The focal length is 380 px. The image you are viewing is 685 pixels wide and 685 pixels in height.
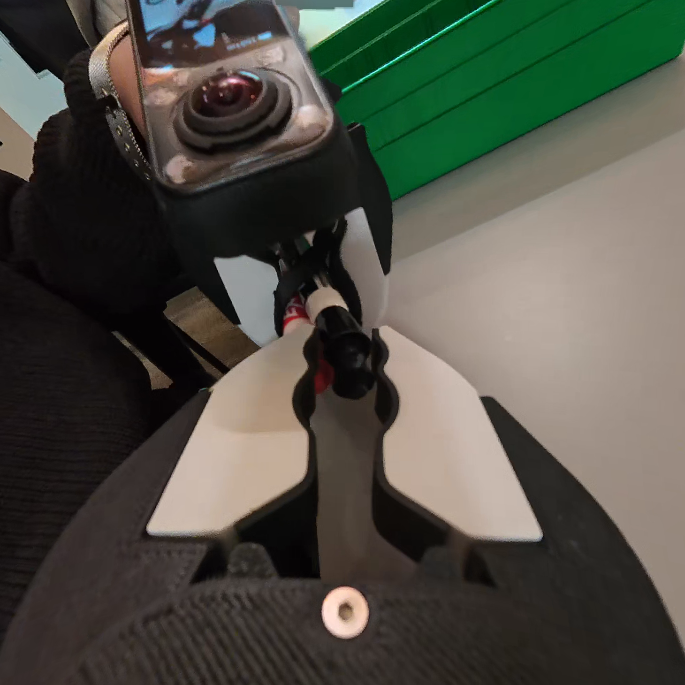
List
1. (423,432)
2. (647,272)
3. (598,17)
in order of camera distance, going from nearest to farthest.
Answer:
(423,432)
(647,272)
(598,17)

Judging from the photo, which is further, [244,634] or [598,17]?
[598,17]

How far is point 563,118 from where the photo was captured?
1.025ft

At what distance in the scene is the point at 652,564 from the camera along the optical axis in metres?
0.129

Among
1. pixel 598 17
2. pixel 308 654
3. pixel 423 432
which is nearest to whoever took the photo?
pixel 308 654

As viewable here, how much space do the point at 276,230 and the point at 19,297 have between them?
0.952 feet

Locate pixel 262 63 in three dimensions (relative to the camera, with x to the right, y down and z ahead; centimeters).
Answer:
(-1.9, -6.5, 9.0)

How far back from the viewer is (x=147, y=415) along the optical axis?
29.1 cm

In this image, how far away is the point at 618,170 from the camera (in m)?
0.250

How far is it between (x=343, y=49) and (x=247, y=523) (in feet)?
1.649

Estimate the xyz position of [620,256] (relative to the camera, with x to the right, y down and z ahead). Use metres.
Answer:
(0.156, -0.048, 0.211)

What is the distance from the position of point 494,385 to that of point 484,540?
5.73 inches

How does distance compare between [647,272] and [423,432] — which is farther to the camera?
[647,272]

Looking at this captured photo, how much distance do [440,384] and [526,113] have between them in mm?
310

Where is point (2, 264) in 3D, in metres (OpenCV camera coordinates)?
(-0.255, -0.058, 0.289)

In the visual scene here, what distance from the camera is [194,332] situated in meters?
1.792

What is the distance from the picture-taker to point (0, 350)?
0.830 feet

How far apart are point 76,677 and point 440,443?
0.067m

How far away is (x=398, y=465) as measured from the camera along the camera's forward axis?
76 millimetres

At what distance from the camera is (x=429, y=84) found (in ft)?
0.920

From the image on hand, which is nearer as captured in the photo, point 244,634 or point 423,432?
point 244,634

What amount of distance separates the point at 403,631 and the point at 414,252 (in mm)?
273

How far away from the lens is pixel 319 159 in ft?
0.252
